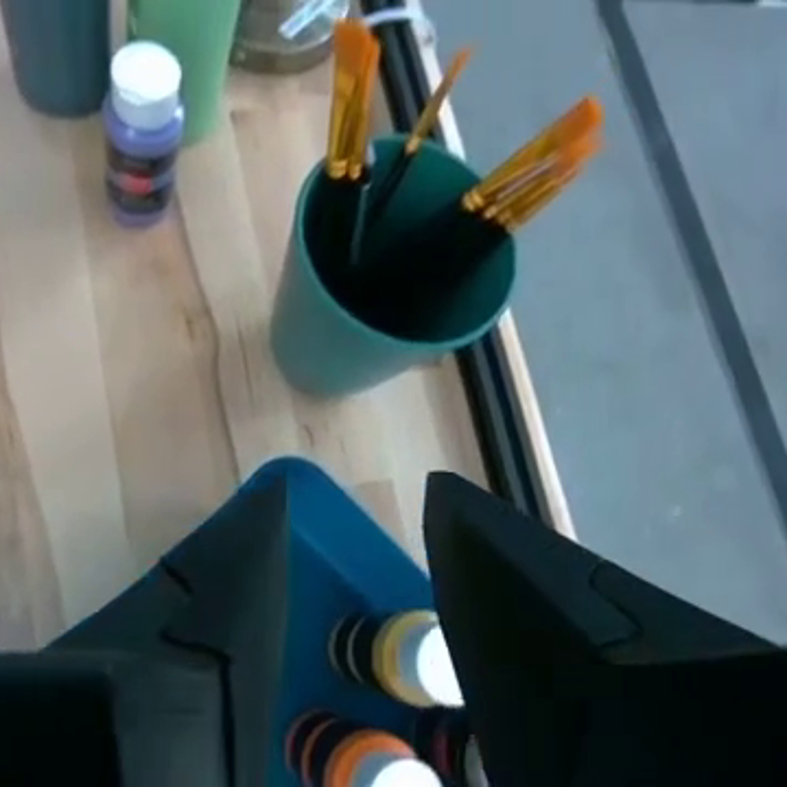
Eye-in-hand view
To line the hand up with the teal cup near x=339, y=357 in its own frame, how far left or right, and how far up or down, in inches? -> 0.1 in right, then 1.2 in down.
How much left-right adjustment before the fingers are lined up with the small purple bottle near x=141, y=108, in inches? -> 3.0 in left.
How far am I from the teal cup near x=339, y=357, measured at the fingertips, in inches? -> 6.9 in.
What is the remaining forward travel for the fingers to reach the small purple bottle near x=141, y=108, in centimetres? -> 20.8 cm.
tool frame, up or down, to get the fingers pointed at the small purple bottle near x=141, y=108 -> Up.
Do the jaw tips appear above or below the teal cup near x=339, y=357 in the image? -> Below.
